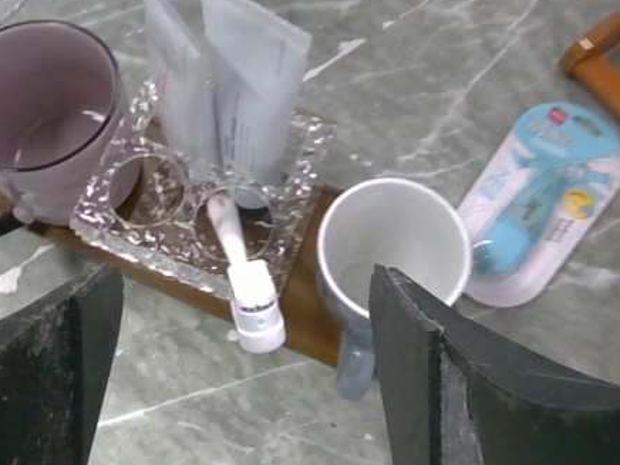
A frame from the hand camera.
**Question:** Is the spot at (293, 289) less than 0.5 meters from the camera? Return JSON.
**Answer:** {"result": true}

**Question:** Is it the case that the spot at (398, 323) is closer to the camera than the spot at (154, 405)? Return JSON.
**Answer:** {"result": true}

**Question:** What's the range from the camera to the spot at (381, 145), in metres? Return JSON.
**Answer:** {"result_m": 0.426}

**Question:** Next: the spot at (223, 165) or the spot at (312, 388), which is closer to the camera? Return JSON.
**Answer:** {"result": "spot at (223, 165)"}

